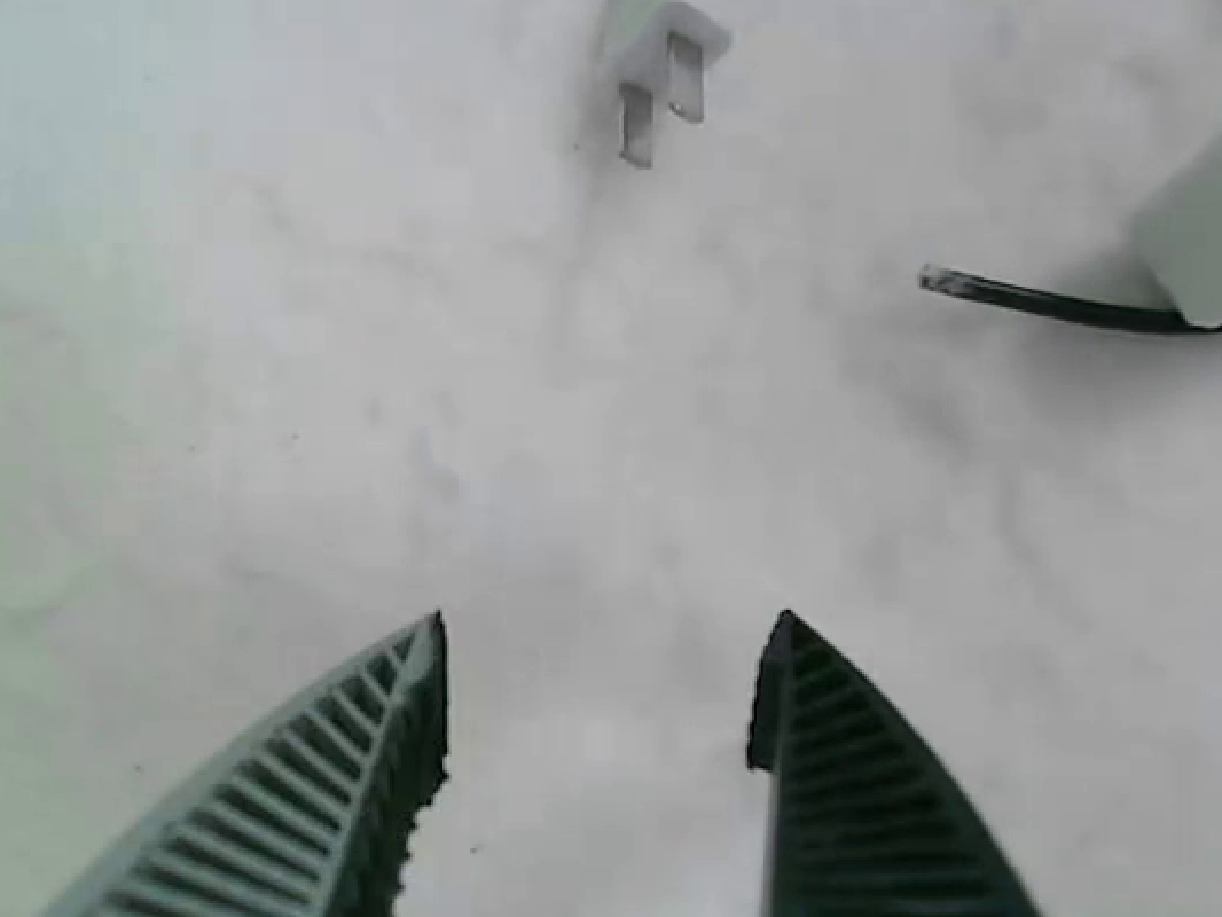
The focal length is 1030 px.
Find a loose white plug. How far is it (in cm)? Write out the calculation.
Position in the image: (659, 53)
Edges: (599, 29), (723, 53)
Apparent size = sqrt((723 - 599)^2 + (53 - 29)^2) = 126 px
True size: about 2.1 cm
Distance = focal length * true size / apparent size = 1030 * 2.1 / 126 = 17.2 cm
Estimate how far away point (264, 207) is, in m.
0.179
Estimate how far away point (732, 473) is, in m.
0.159
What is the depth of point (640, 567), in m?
0.160
